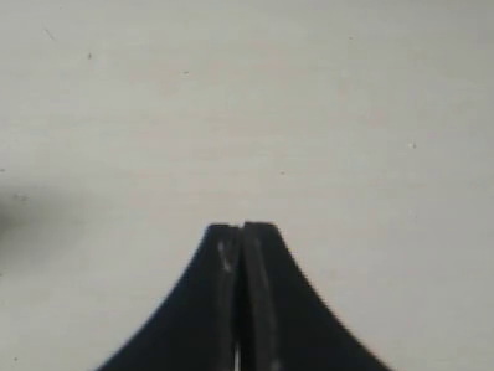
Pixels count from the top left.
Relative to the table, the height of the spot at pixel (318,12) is 0 centimetres.
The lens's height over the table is 26 centimetres.
